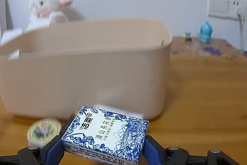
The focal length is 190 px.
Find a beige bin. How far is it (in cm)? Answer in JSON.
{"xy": [79, 67], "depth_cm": 22.1}
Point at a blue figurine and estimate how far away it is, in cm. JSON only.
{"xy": [206, 32], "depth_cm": 55.5}
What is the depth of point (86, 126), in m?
0.139
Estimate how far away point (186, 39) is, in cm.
60.4
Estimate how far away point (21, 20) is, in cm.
69.3
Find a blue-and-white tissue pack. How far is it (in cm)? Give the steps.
Position in the image: (106, 137)
Endpoints: (68, 127), (143, 146)
Size in pixels = sqrt((143 - 68)**2 + (146 - 127)**2) = 77 px
Actual size ~ 5.6 cm
Depth = focal length * actual size / size in pixels = 190 * 5.6 / 77 = 13.8 cm
